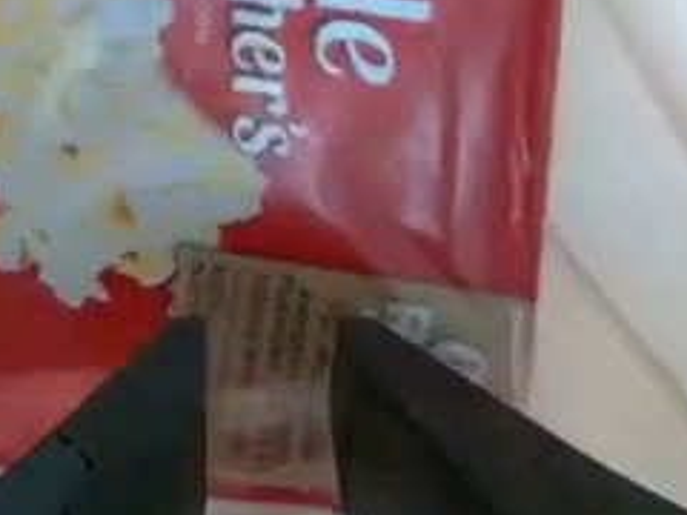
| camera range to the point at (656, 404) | 129 millimeters |
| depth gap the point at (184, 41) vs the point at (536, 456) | 31 millimeters |
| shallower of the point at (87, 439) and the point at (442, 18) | The point at (87, 439) |
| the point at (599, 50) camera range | 133 millimeters |
